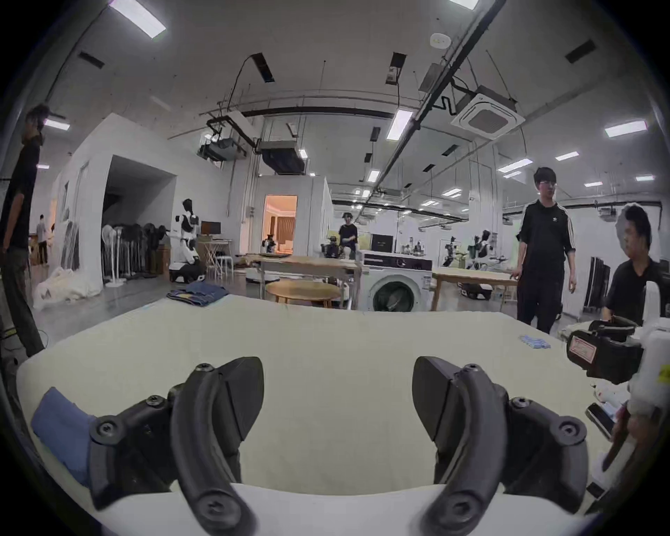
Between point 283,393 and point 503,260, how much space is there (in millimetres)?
4975

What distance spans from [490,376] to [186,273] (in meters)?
3.890

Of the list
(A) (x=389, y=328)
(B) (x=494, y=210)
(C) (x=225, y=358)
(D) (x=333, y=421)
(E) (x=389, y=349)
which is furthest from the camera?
(B) (x=494, y=210)

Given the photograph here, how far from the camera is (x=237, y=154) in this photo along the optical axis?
4.830 m

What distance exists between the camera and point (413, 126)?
334.5cm

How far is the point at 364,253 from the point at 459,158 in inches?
318.17

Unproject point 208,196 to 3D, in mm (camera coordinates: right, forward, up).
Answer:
(-3638, 4744, 2076)

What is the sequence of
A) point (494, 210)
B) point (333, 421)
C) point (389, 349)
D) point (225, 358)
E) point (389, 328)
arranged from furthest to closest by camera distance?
point (494, 210) → point (389, 328) → point (389, 349) → point (225, 358) → point (333, 421)

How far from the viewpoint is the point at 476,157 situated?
5.170 metres

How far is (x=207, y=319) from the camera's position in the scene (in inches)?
25.44

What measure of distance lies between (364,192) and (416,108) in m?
5.014

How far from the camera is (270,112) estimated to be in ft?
10.501

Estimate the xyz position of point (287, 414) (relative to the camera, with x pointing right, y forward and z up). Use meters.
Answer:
(-0.090, 0.305, -0.276)

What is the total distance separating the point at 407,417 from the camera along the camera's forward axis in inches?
12.14

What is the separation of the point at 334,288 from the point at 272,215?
18.073 feet

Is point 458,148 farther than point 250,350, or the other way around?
point 458,148

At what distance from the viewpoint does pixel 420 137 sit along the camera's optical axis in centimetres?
581.8

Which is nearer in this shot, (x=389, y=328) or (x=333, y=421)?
(x=333, y=421)

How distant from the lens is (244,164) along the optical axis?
5.311 meters

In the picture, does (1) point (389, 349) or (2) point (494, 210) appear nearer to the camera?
(1) point (389, 349)

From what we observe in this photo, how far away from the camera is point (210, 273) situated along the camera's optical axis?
13.238ft

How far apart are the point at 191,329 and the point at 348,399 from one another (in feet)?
1.805

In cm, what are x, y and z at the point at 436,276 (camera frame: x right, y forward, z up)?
(83.9, 151.6, -6.5)
